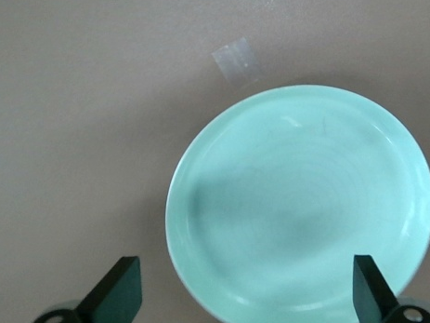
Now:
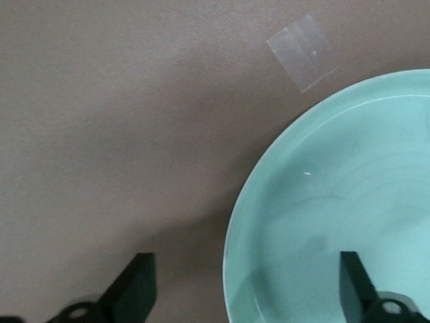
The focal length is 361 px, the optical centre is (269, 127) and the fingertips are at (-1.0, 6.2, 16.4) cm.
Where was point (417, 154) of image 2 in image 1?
[315, 144]
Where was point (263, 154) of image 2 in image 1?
[200, 133]
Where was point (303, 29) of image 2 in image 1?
[239, 47]
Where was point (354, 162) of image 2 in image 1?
[268, 145]
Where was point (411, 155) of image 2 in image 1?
[311, 144]
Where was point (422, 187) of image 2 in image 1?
[316, 167]
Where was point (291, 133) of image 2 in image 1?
[222, 120]
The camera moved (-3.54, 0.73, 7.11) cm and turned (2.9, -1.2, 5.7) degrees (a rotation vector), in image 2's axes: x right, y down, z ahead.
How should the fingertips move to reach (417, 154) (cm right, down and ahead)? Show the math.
Same point in image 1: (315, 144)
Lens distortion: small
Without the rotation = (315, 144) rotated by (-2.9, 1.2, -5.7) degrees = (325, 157)
Shift in x = 325 − 417 = -92 px
Pixels from centre = 325 − 269 = 56 px
Depth = (focal length × move right − pixels from centre × move ahead) ÷ shift = (361 × (-3.54) − 56 × 7.11) ÷ (-92) = (-1277.94 − 398.16) ÷ (-92) = -1676.1 ÷ (-92) = 18.2 cm
Right of the camera = (x − centre x) × depth ÷ focal length = (417 − 269) × 18.2 ÷ 361 = 7.5 cm
Down from the camera = (y − centre y) × depth ÷ focal length = (154 − 127) × 18.2 ÷ 361 = 1.4 cm
Offset = (right, down, depth) − fingertips = (7.5, 1.4, 18.2) − (-1.0, 6.2, 16.4) = (8.5, -4.8, 1.8) cm
Between the fingers? no
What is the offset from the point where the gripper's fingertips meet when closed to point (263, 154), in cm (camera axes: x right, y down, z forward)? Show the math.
Same point in image 1: (200, 133)
Lens distortion: small
Without the rotation = (200, 133) rotated by (-2.9, 1.2, -5.7) degrees = (209, 158)
Shift in x = 209 − 263 = -54 px
Pixels from centre = 209 − 269 = -60 px
Depth = (focal length × move right − pixels from centre × move ahead) ÷ shift = (361 × (-3.54) − (-60) × 7.11) ÷ (-54) = (-1277.94 − (-426.6)) ÷ (-54) = -851.34 ÷ (-54) = 15.8 cm
Right of the camera = (x − centre x) × depth ÷ focal length = (263 − 269) × 15.8 ÷ 361 = -0.3 cm
Down from the camera = (y − centre y) × depth ÷ focal length = (154 − 127) × 15.8 ÷ 361 = 1.2 cm
Offset = (right, down, depth) − fingertips = (-0.3, 1.2, 15.8) − (-1.0, 6.2, 16.4) = (0.7, -5.0, -0.6) cm
Between the fingers? no
